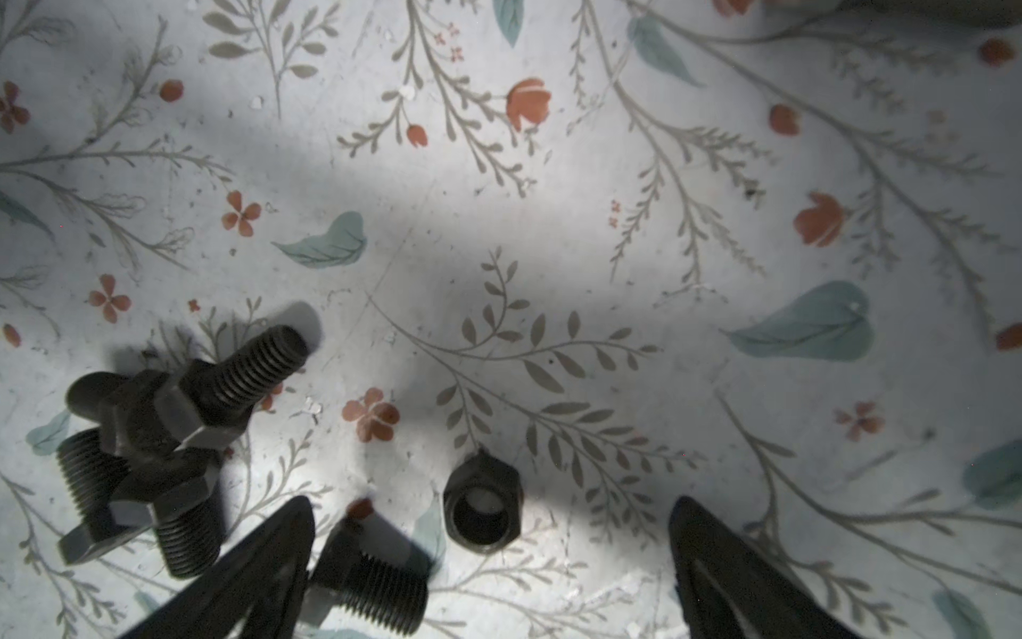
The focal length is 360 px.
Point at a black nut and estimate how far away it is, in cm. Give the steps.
Position in the image: (484, 484)
Opposite edges: (443, 503), (521, 503)
Apparent size = 521 - 443 = 78 px
True size: about 2.1 cm
Distance from the camera = focal length * true size / apparent size = 360 * 2.1 / 78 = 9.7 cm
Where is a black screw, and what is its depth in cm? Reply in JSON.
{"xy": [189, 538], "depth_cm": 10.9}
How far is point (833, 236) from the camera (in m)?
0.09
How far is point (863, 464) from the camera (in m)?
0.09
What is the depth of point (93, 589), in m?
0.13
